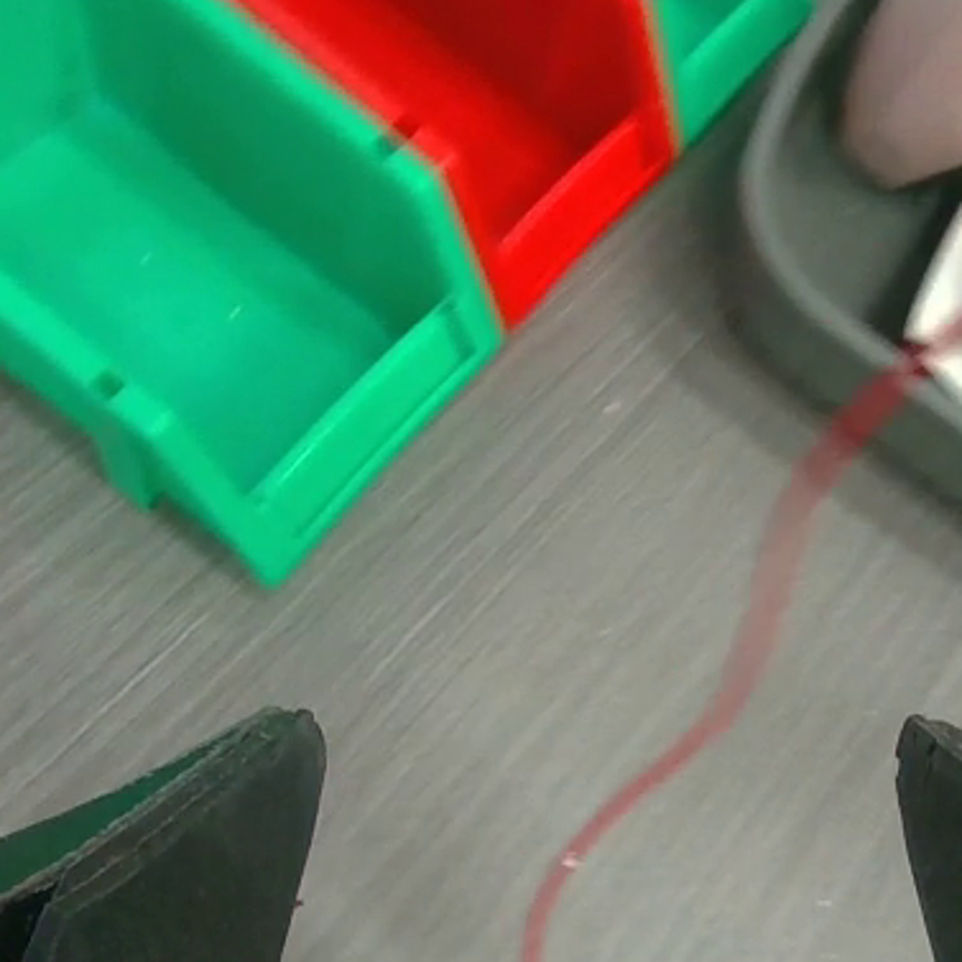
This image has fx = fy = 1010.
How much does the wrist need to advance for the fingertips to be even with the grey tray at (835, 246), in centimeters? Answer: 33.4 cm
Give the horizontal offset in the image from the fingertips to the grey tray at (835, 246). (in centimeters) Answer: right by 9.9 cm
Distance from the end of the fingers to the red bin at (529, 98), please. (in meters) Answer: 0.346 m
